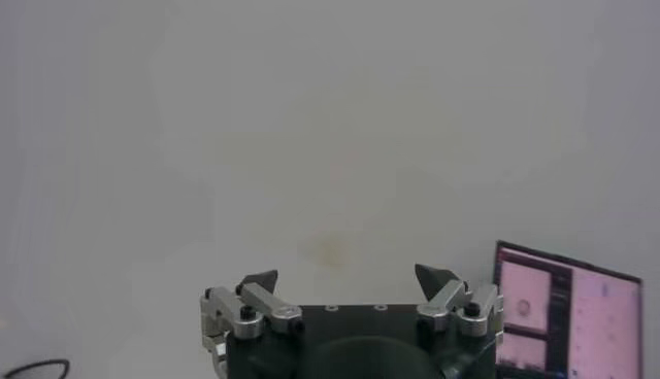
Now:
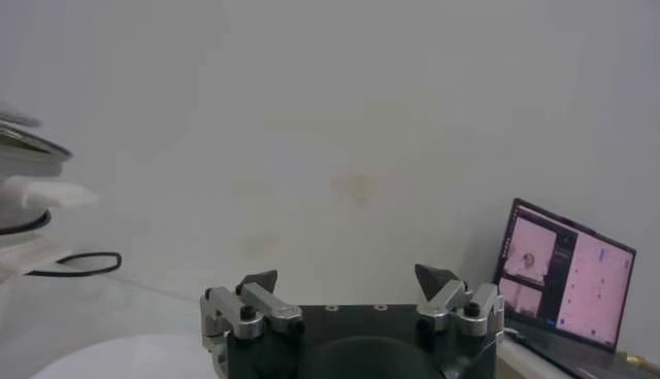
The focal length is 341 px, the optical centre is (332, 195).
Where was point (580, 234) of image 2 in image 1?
[575, 269]
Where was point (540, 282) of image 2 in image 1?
[541, 330]
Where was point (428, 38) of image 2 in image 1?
[382, 88]
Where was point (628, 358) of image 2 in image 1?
out of view
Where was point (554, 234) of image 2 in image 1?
[546, 274]
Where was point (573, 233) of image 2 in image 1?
[568, 269]
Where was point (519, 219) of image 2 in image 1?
[505, 263]
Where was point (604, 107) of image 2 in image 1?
[576, 131]
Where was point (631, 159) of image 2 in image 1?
[616, 179]
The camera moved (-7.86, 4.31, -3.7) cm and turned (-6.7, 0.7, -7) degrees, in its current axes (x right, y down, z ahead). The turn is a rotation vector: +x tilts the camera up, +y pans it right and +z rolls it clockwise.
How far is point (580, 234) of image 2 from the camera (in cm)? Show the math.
Same point in image 1: (575, 269)
Lens distortion: small
Corrected for the turn = (575, 269) rotated by (6.7, -0.7, 7) degrees = (555, 255)
Shift in x = 555 - 580 = -25 px
Pixels from centre = 555 - 332 = 223 px
Depth = (focal length * move right - pixels from centre * move ahead) / shift = (341 * (-7.86) - 223 * (-3.7)) / (-25) = (-2680.26 - (-825.1)) / (-25) = -1855.16 / (-25) = 74.2 cm
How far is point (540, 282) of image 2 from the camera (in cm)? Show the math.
Same point in image 1: (541, 330)
Lens distortion: small
Corrected for the turn = (541, 330) rotated by (6.7, -0.7, 7) degrees = (512, 308)
Shift in x = 512 - 540 = -28 px
Pixels from centre = 512 - 332 = 180 px
Depth = (focal length * move right - pixels from centre * move ahead) / shift = (341 * (-7.86) - 180 * (-3.7)) / (-28) = (-2680.26 - (-666)) / (-28) = -2014.26 / (-28) = 71.9 cm
